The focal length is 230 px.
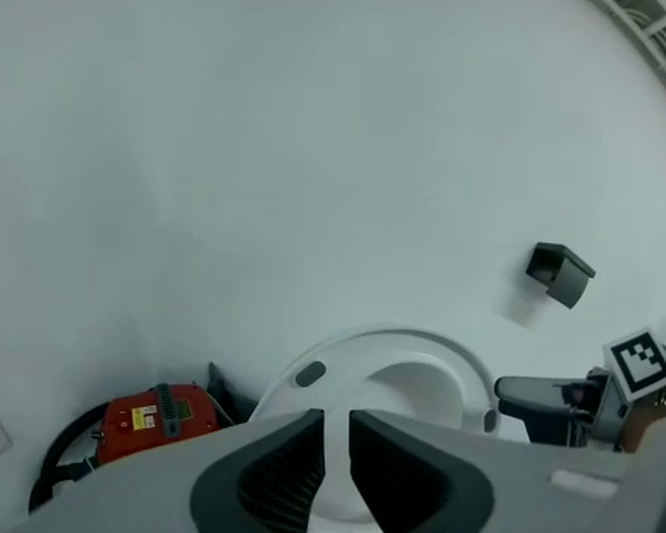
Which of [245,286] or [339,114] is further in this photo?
[245,286]

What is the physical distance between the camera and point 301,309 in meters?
0.616

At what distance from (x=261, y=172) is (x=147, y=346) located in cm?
70.6

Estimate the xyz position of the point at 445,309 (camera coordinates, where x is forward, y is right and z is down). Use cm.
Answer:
(58.5, 31.0, 11.2)

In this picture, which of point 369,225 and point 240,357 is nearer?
point 369,225

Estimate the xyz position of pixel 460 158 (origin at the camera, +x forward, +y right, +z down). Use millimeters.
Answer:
(534, 325, -288)

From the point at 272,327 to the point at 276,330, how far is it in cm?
1.6

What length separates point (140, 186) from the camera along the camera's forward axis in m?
0.475

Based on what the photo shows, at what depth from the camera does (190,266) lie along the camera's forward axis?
0.627m

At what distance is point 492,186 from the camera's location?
0.534m

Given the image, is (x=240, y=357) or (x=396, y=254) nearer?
(x=396, y=254)

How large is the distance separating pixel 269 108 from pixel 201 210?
0.332 metres

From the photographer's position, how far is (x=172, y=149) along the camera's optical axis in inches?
21.07

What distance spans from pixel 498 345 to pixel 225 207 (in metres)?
0.897

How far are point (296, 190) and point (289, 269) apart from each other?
0.673 ft

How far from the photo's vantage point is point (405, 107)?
1.733 ft

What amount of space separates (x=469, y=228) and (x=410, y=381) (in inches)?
18.02

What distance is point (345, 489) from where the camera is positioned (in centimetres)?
24.7

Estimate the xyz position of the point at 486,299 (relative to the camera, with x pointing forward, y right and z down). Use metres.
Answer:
(0.572, 0.435, 0.085)

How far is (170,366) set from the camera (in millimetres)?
682

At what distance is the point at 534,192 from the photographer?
20.55 inches
